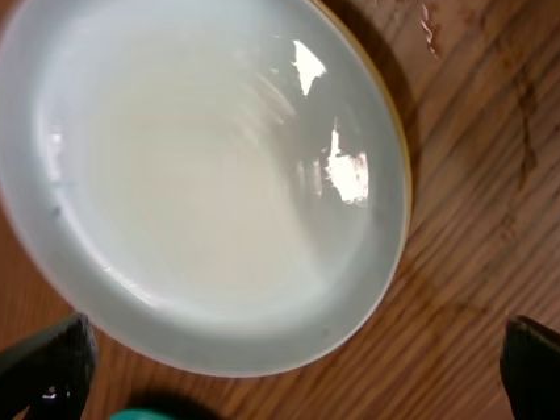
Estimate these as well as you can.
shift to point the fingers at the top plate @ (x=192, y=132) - Left by 48 millimeters and up by 10 millimeters
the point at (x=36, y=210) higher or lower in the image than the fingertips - Higher
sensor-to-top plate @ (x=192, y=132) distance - 195 millimeters
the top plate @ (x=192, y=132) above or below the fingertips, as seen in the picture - Above
